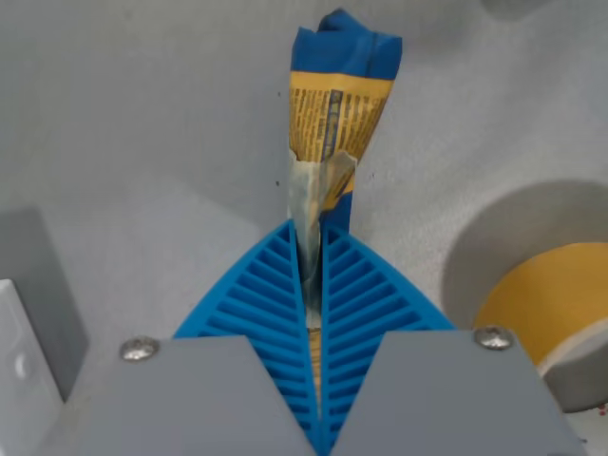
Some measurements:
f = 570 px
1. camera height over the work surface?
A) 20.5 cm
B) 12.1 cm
A
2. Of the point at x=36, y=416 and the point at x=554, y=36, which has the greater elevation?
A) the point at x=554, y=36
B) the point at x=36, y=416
B
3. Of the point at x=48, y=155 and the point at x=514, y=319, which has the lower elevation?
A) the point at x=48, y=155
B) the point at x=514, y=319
A
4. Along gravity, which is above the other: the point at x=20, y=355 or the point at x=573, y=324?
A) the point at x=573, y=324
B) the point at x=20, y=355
A
